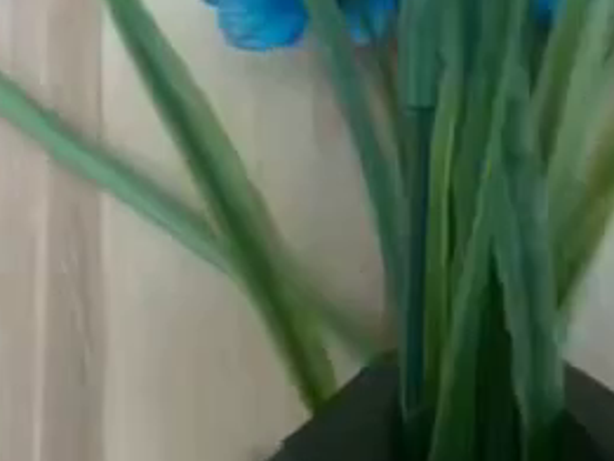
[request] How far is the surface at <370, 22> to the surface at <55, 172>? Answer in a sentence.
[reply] The segment joining the surface at <370, 22> and the surface at <55, 172> has a length of 0.055 m.
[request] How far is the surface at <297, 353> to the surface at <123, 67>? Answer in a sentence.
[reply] The segment joining the surface at <297, 353> and the surface at <123, 67> has a length of 0.053 m.
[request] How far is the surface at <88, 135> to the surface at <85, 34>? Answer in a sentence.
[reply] The segment joining the surface at <88, 135> and the surface at <85, 34> has a length of 0.016 m.
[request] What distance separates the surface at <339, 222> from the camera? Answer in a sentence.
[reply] The surface at <339, 222> has a depth from the camera of 0.117 m.
